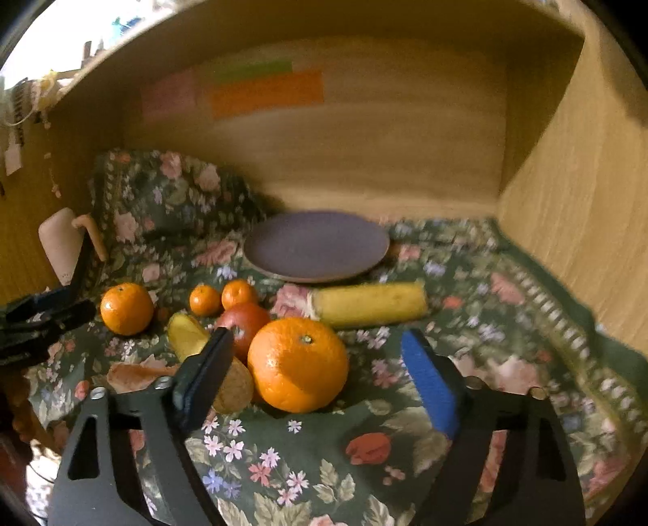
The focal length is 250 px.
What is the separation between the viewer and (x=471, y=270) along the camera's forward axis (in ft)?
0.921

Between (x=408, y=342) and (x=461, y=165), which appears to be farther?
(x=461, y=165)

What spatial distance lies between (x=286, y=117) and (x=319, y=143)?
0.238 feet

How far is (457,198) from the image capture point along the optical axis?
380 mm

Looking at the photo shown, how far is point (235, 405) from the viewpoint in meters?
0.130

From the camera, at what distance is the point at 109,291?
20.1cm

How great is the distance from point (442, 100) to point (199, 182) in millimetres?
415

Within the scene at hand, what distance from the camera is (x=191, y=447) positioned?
0.400ft

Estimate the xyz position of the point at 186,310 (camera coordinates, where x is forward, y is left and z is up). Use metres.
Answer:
(0.251, 0.147, -0.047)

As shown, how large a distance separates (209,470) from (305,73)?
48.4 cm

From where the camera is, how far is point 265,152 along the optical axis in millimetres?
398

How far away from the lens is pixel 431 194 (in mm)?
388

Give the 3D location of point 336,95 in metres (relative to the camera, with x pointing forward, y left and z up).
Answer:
(0.324, -0.031, 0.271)

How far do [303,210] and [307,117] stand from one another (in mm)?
160

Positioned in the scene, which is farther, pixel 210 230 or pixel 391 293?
pixel 210 230

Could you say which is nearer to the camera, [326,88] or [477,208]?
[326,88]

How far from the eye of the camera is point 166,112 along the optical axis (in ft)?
1.193
